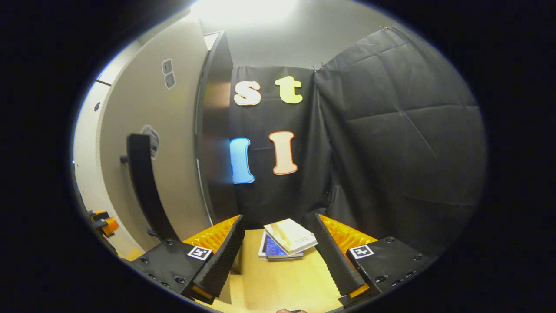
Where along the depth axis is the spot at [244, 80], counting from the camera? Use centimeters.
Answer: 83.2
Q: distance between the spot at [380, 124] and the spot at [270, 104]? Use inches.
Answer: 27.1
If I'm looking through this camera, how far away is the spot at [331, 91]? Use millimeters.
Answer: 771
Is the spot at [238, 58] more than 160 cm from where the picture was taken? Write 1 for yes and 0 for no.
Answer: 0
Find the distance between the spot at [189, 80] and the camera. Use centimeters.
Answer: 21.6
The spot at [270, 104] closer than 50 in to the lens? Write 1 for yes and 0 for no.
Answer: 1
